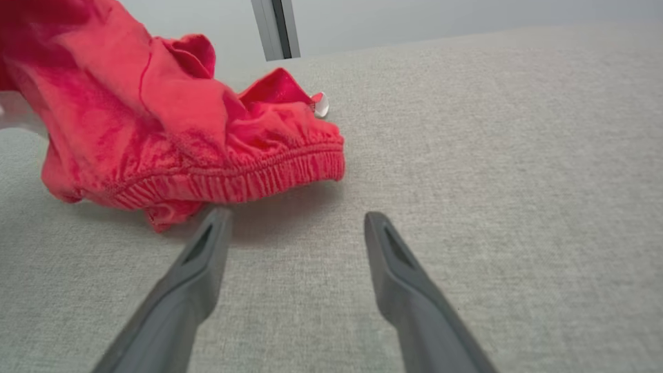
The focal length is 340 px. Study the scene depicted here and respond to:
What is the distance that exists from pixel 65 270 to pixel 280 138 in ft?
0.465

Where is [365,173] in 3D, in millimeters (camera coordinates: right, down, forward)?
(19, -7, 197)

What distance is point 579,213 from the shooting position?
163 mm

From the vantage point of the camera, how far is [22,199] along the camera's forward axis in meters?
0.222

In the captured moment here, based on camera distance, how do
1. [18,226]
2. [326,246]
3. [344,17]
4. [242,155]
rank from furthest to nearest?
1. [344,17]
2. [18,226]
3. [326,246]
4. [242,155]

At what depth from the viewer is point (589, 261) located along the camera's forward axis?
0.473ft

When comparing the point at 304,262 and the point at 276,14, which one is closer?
the point at 304,262

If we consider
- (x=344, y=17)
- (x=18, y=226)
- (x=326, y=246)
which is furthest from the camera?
(x=344, y=17)

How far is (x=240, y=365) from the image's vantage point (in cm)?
12.6

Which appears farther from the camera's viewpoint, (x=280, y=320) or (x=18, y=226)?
(x=18, y=226)

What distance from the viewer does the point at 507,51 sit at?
312mm

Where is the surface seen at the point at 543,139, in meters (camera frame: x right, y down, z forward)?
(0.122, -0.027, 0.206)

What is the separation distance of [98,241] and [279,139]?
12.7cm

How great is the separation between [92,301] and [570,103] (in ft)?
0.998

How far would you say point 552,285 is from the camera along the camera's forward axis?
5.44 inches

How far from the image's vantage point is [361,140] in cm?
22.2

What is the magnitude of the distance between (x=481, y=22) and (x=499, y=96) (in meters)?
0.473

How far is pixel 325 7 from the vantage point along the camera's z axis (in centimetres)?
62.8

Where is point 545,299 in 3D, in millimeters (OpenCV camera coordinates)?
(82, 44, 135)

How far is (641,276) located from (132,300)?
0.715 ft

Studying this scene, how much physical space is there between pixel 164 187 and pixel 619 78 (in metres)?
0.308

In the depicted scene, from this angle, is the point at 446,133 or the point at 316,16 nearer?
the point at 446,133

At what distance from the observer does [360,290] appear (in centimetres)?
14.4
